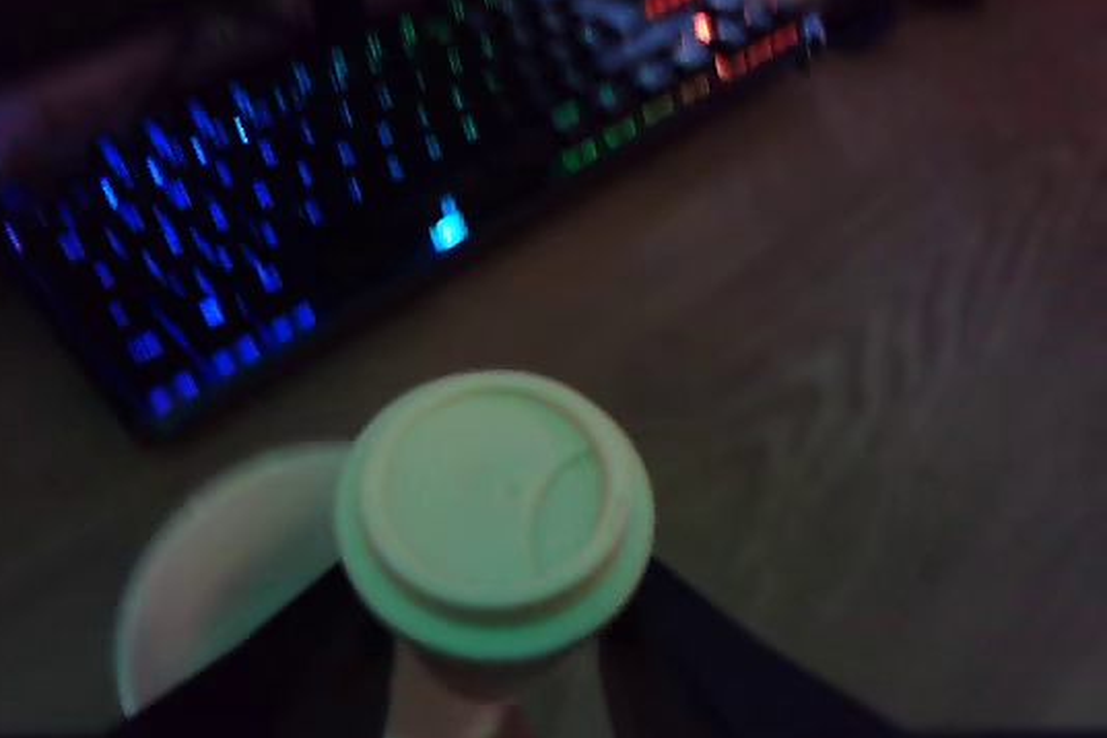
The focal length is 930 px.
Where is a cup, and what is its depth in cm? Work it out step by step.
Position in the image: (495, 497)
Endpoints: (383, 623), (603, 411)
Span in pixels = √((603 - 383)² + (623 - 411)²) = 306 px
True span ≈ 3.1 cm
Depth = focal length · true span / span in pixels = 930 · 3.1 / 306 = 9.4 cm
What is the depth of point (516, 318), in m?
0.357
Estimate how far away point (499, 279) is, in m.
0.372
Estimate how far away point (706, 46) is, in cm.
42.3
